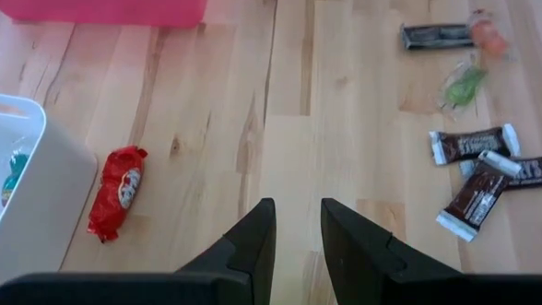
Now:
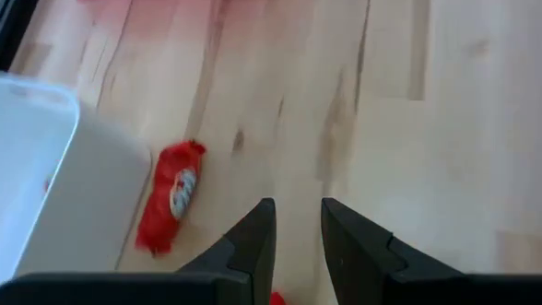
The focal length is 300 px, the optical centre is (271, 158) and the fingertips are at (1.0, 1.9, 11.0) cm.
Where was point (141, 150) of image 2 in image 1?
[89, 155]
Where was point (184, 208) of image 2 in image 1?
[130, 200]
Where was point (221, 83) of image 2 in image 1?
[159, 102]
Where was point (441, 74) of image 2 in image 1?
[320, 98]
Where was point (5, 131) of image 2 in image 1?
out of view
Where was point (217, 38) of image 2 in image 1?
[154, 67]
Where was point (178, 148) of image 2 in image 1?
[124, 152]
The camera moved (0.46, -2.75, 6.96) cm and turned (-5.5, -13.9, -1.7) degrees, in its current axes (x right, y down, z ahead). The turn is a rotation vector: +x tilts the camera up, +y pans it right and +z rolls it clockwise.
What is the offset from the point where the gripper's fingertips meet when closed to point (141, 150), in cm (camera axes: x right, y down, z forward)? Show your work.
Match in image 1: (89, 155)
Lens distortion: small
With the camera's turn undone = (89, 155) rotated by (5.5, 13.9, 1.7) degrees = (177, 124)
Shift in x = 177 - 141 = 36 px
Pixels from centre = 177 - 271 = -94 px
Depth = (focal length * move right - pixels from centre * move ahead) / shift = (300 * 0.46 - (-94) * 6.96) / 36 = (138 - (-654.24)) / 36 = 792.24 / 36 = 22.0 cm
Right of the camera = (x - centre x) * depth / focal length = (141 - 271) * 22.0 / 300 = -9.5 cm
Down from the camera = (y - centre y) * depth / focal length = (150 - 158) * 22.0 / 300 = -0.6 cm
From the fingertips = (right, down, depth) - fingertips = (-9.5, -0.6, 22.0) - (1.0, 1.9, 11.0) = (-10.5, -2.5, 11.0) cm
Between the fingers? no
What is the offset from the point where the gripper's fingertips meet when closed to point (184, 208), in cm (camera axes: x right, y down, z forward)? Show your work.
Match in image 1: (130, 200)
Lens distortion: small
With the camera's turn undone = (130, 200) rotated by (5.5, 13.9, 1.7) degrees = (211, 166)
Shift in y = 166 - 208 = -42 px
Pixels from centre = 166 - 158 = 8 px
Depth = (focal length * move down - pixels from centre * move ahead) / shift = (300 * (-2.75) - 8 * 6.96) / (-42) = (-825 - 55.68) / (-42) = -880.68 / (-42) = 21.0 cm
Right of the camera = (x - centre x) * depth / focal length = (184 - 271) * 21.0 / 300 = -6.1 cm
Down from the camera = (y - centre y) * depth / focal length = (208 - 158) * 21.0 / 300 = 3.5 cm
From the fingertips = (right, down, depth) - fingertips = (-6.1, 3.5, 21.0) - (1.0, 1.9, 11.0) = (-7.1, 1.6, 10.0) cm
Between the fingers? no
